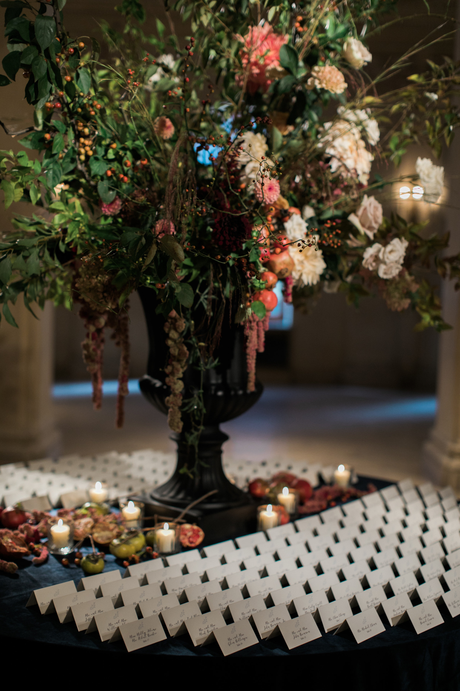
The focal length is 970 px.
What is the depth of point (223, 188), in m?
2.08
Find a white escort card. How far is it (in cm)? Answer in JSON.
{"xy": [112, 622], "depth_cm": 169.4}
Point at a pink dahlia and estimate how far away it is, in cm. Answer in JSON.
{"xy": [260, 57], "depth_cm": 210.7}
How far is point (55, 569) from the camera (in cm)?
201.4
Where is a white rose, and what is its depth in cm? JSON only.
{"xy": [367, 216], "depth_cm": 215.8}
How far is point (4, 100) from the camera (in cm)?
205.5
